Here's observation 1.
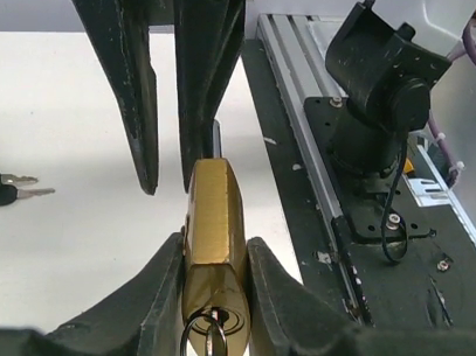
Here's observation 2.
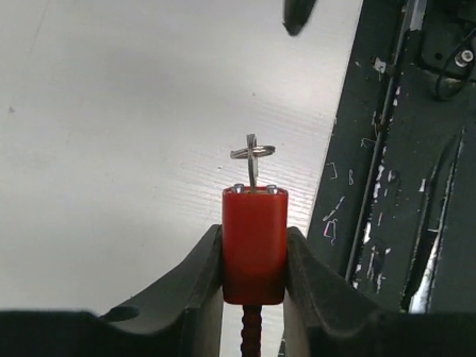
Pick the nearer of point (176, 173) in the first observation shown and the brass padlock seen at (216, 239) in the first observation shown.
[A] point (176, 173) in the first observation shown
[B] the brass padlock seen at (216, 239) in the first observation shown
B
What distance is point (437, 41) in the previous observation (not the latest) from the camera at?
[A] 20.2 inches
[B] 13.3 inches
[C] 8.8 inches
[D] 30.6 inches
B
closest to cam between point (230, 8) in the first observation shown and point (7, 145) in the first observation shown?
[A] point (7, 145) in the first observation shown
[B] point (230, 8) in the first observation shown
B
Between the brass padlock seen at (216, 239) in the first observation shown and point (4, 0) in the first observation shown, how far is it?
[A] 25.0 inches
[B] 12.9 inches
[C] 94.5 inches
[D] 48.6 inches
A
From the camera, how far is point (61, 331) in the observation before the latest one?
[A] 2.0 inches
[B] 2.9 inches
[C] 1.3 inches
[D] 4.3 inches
B
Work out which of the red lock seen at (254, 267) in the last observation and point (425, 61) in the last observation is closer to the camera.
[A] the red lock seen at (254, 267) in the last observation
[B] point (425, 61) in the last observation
A
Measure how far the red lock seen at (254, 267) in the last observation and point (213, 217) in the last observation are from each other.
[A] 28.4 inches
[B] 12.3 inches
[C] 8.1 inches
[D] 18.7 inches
C
